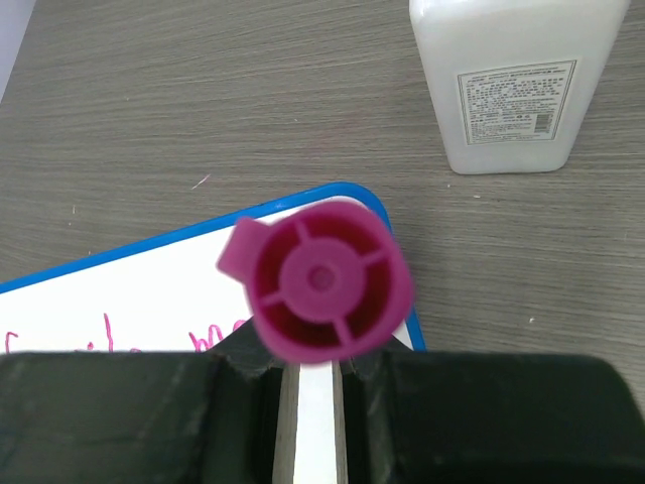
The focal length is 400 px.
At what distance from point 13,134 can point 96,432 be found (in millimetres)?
679

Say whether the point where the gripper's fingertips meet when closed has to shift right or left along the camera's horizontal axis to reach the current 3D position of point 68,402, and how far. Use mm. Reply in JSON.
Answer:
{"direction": "left", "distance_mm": 18}

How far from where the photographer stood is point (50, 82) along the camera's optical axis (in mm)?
536

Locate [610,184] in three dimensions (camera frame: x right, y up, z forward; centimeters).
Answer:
(18.3, 3.7, 24.9)

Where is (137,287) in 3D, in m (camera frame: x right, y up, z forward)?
(-0.096, -0.024, 0.203)

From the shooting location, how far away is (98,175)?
452 millimetres

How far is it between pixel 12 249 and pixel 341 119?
44.3 cm

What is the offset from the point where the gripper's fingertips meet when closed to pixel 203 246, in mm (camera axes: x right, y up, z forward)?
(-54, 16, 37)

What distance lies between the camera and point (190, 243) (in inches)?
7.34

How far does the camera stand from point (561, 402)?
1.26 inches

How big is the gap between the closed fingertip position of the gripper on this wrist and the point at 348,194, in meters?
0.044

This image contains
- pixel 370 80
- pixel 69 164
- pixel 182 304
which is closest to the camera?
pixel 182 304

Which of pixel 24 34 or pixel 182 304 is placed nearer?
pixel 182 304

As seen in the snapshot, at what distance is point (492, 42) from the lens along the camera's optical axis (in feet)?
0.503

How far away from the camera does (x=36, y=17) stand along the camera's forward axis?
59.1cm

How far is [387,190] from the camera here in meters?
0.308

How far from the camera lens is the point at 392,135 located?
0.317 meters

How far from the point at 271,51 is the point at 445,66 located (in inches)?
10.57

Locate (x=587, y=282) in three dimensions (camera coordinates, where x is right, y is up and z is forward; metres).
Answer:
(0.163, -0.026, 0.242)

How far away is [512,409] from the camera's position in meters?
0.032

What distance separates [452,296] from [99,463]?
0.870 feet

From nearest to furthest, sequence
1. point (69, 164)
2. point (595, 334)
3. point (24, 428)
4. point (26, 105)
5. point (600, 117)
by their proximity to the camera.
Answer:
1. point (24, 428)
2. point (595, 334)
3. point (600, 117)
4. point (69, 164)
5. point (26, 105)

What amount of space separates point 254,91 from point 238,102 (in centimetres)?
2.0

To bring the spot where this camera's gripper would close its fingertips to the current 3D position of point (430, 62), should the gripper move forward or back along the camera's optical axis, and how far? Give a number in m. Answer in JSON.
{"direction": "forward", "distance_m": 0.020}

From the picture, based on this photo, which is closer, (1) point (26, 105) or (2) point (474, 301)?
(2) point (474, 301)

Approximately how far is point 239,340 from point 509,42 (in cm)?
15.0

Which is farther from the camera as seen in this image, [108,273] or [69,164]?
[69,164]
